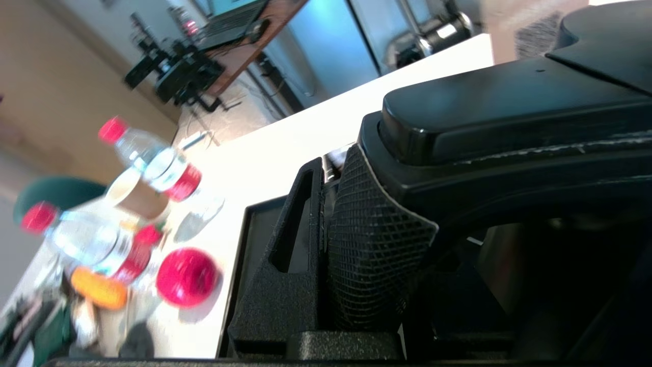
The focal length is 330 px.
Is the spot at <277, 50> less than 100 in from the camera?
Yes.
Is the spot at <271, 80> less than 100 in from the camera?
Yes.
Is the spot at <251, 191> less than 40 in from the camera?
Yes.
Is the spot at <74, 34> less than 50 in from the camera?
No.
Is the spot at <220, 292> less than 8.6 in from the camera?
No.
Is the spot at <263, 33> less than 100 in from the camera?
Yes.
